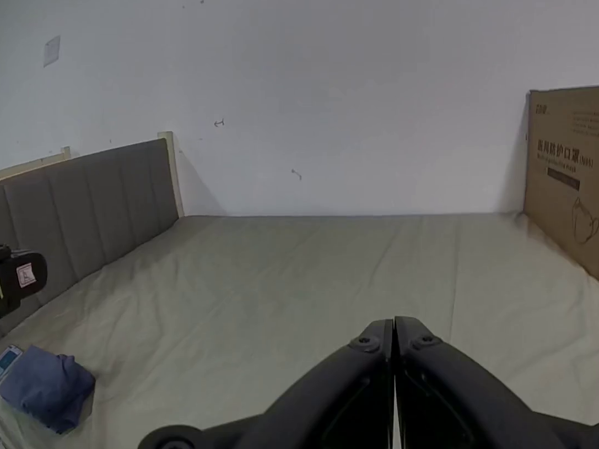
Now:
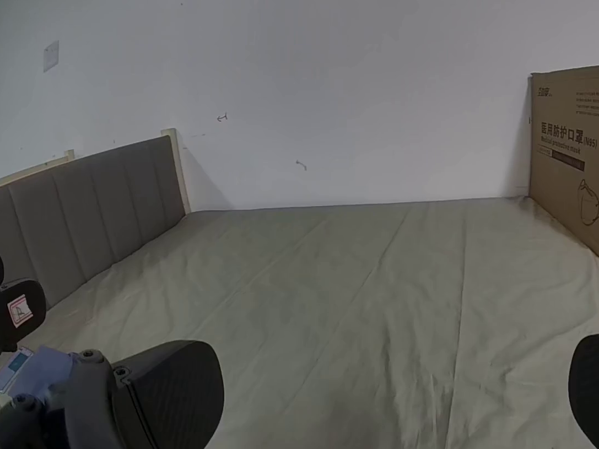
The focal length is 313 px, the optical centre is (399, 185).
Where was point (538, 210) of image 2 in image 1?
[532, 227]
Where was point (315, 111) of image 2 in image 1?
[312, 121]
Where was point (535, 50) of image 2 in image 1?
[534, 67]
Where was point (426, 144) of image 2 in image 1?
[421, 158]
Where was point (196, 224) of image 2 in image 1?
[189, 229]
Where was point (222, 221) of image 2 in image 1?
[215, 227]
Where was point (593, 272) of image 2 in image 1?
[584, 292]
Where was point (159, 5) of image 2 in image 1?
[161, 7]
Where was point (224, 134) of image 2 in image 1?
[220, 140]
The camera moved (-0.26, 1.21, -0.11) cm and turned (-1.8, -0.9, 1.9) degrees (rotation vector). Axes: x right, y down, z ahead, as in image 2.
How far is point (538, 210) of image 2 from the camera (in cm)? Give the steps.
Match in image 1: (532, 227)
Lens distortion: too large to triangulate
Depth by eye ≈ 105.6 cm
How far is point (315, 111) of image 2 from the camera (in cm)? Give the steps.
Match in image 1: (312, 121)
Lens distortion: small
With the camera's turn undone = (312, 121) rotated by (1.8, 0.9, -1.9) degrees = (314, 114)
Parallax in y = 114 - 111 = 3 px, too small to triangulate
Depth by eye ≈ 115.0 cm
